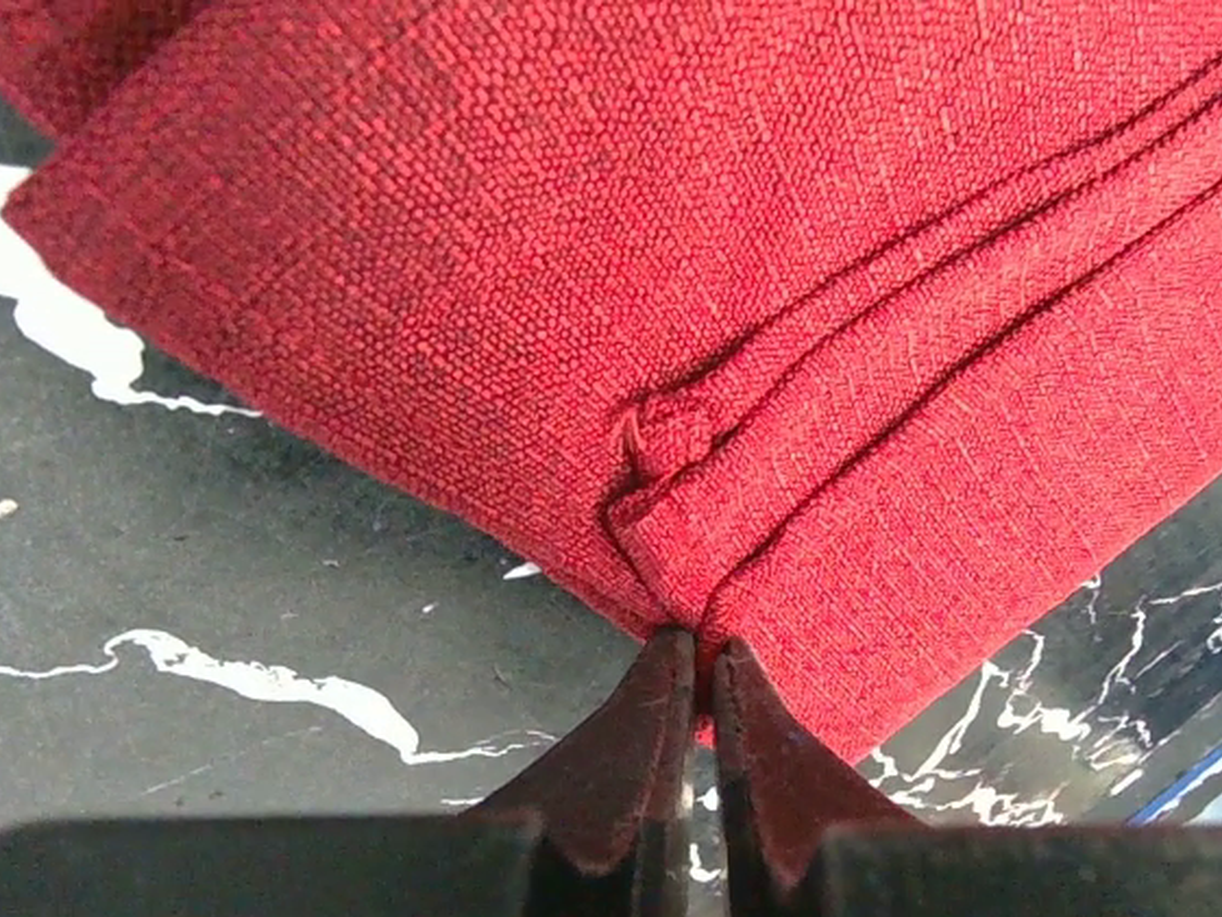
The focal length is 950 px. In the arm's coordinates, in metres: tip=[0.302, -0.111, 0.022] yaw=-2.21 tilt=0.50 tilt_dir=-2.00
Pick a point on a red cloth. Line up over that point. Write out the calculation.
Red cloth: pixel (807, 299)
Where the gripper would land: (682, 613)
Error right in the picture ~ 0.015 m
Error up in the picture ~ 0.057 m
Picture right, in the arm's axes = (cos(yaw), sin(yaw)) = (cos(-2.21), sin(-2.21)) = (-0.597, -0.803)
Picture up, in the arm's axes = (-sin(yaw), cos(yaw)) = (0.803, -0.597)
Move = error right * picture right + error up * picture up = 0.015 * (-0.597, -0.803) + 0.057 * (0.803, -0.597) = (0.037, -0.046) m
Goal = tip + move = (0.302, -0.111) + (0.037, -0.046) = (0.339, -0.157) m
Distance to move = sqrt(0.037**2 + (-0.046)**2) = 0.059 m
Lined up already (within 0.02 m)? 0.059 >= 0.02, so no
